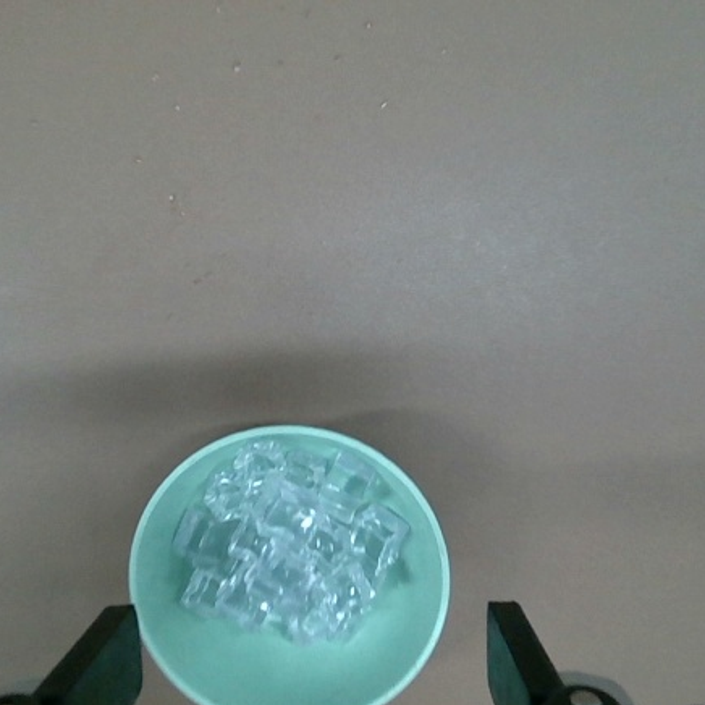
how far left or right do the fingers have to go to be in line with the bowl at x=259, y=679 left: 3.3 cm
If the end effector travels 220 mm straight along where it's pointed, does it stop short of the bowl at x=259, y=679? no
